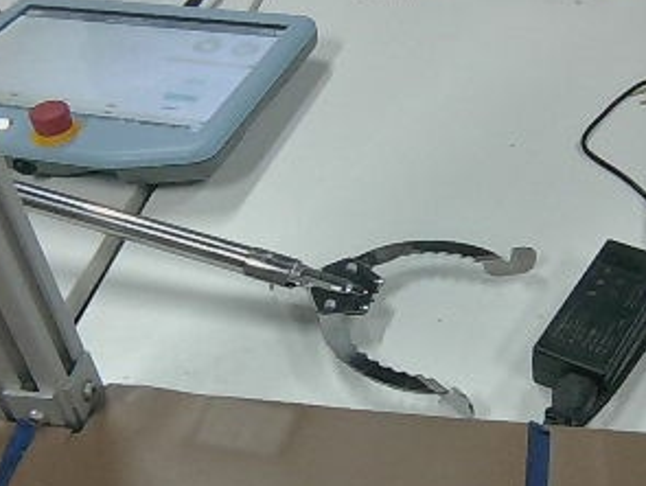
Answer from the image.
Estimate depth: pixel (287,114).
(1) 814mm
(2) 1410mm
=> 1
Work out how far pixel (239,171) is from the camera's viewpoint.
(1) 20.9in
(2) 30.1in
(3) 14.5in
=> 2
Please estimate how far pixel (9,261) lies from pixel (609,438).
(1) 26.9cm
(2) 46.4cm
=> 1
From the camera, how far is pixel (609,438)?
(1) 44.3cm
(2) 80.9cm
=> 1
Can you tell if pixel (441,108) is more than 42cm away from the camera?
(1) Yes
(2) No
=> 1
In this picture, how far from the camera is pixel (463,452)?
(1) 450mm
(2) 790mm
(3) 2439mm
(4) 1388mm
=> 1
